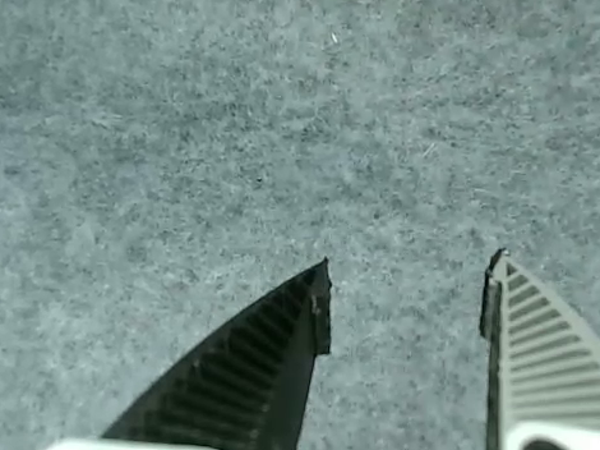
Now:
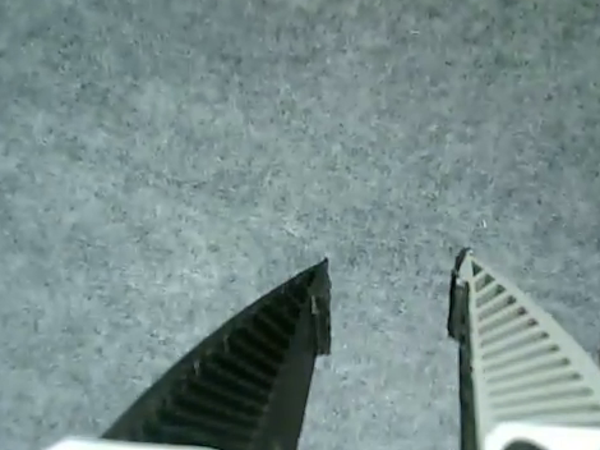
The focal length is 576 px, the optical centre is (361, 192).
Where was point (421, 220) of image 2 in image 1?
[255, 57]
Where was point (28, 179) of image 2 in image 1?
out of view
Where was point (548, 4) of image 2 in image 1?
out of view
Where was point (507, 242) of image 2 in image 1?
[371, 51]
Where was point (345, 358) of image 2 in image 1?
[213, 261]
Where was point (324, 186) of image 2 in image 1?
[121, 50]
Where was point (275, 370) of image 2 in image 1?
on the gripper
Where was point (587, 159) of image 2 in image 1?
out of view
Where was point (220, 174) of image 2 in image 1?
out of view
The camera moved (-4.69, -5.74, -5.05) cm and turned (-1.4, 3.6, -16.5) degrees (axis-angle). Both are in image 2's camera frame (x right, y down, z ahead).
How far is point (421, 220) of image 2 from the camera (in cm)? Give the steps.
Match in image 1: (255, 57)
Lens distortion: small
With the camera's turn undone = (255, 57) rotated by (1.4, -3.6, 16.5) degrees = (263, 10)
Parallax in y = 10 - 220 = -210 px
Pixels from centre = 10 - 192 = -182 px
Depth = (focal length * move down - pixels from centre * move ahead) / parallax = (576 * (-5.74) - (-182) * (-5.05)) / (-210) = (-3306.24 - 919.1) / (-210) = -4225.34 / (-210) = 20.1 cm
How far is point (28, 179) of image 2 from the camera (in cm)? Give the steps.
Match in image 1: out of view, so can't triangulate
Depth: about 19.9 cm
